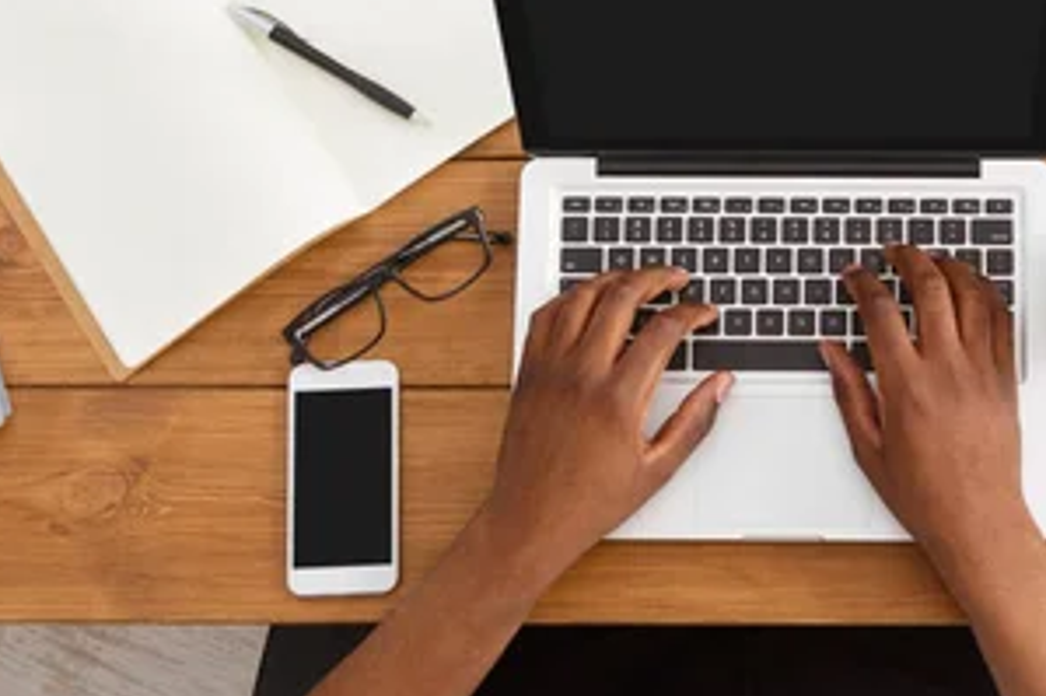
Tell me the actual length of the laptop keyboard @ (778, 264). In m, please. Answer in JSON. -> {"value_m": 0.26}
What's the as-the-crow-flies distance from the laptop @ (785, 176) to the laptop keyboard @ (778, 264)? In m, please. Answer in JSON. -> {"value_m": 0.05}
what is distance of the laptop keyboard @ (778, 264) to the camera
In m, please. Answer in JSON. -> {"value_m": 1.25}
